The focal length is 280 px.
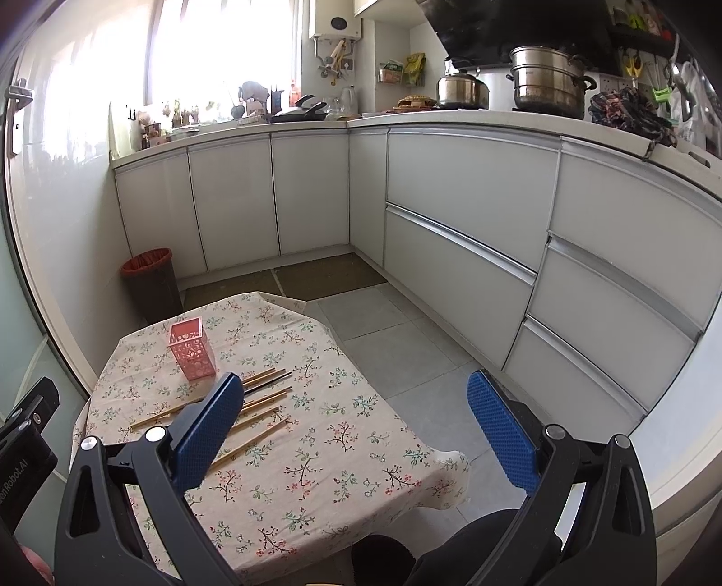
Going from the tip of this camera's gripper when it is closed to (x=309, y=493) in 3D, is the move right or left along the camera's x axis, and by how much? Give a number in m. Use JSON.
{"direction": "left", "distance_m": 0.067}

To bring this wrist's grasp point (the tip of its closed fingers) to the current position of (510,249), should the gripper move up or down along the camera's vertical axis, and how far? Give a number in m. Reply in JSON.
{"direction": "up", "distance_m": 0.161}

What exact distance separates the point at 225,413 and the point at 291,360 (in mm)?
483

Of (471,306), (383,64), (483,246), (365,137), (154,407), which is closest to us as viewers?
(154,407)

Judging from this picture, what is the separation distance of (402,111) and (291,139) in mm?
619

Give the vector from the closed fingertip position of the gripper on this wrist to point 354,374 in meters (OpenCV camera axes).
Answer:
(-0.004, 0.111, 0.396)

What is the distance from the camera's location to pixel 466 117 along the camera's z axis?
0.589 meters

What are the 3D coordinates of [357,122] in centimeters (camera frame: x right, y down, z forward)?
(0.6, -81.8, 111.3)

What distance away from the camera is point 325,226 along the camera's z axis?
147.8 cm

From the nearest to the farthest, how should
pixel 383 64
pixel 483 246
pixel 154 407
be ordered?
pixel 154 407, pixel 483 246, pixel 383 64

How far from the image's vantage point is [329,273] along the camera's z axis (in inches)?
56.84

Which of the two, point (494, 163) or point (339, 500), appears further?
point (494, 163)

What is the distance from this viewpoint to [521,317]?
24.87 inches

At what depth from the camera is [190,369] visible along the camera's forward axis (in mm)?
478

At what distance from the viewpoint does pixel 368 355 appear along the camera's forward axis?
94.4cm

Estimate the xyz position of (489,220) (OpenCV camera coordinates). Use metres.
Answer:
(0.355, -0.207, 0.661)

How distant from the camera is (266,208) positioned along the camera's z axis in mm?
1285

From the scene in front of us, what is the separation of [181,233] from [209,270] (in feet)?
0.831

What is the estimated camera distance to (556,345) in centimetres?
54.0

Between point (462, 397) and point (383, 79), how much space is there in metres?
1.716

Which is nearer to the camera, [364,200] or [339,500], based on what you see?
[339,500]

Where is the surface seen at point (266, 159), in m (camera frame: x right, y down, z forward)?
(-0.424, -0.661, 1.164)

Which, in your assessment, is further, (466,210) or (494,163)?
(466,210)

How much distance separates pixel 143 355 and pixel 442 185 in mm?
972

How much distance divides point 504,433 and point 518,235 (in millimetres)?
650

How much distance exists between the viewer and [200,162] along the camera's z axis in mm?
1026

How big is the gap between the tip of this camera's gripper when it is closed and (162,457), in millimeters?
94
